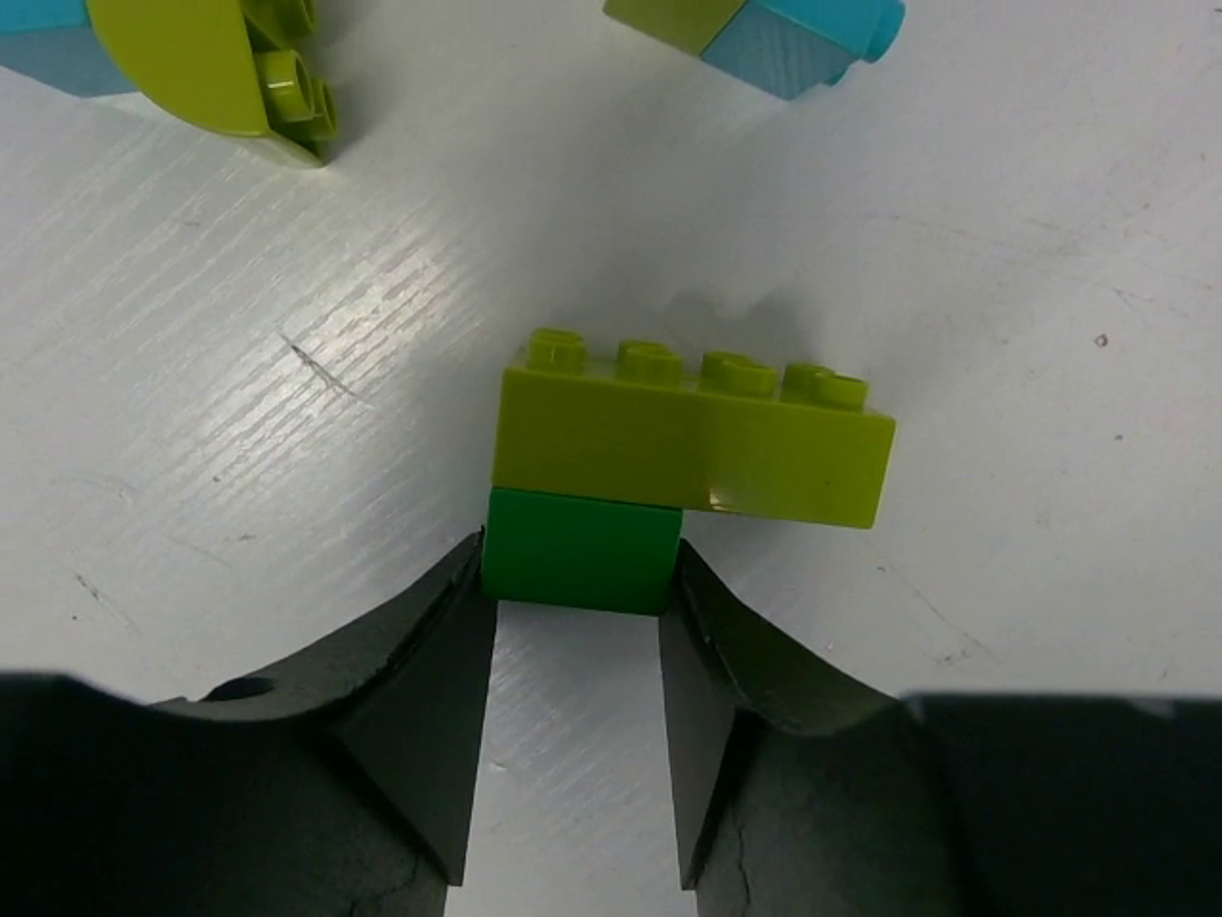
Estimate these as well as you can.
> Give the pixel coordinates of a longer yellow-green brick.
(697, 440)
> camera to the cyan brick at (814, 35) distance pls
Estimated at 4.3in.
